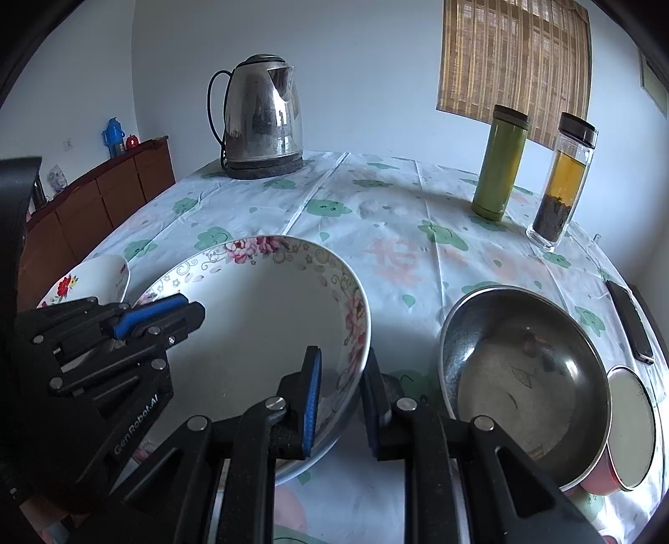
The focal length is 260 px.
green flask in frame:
yes
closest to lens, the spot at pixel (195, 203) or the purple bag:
purple bag not found
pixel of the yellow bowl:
not in the image
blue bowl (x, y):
can't see any blue bowl
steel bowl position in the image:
(523, 368)
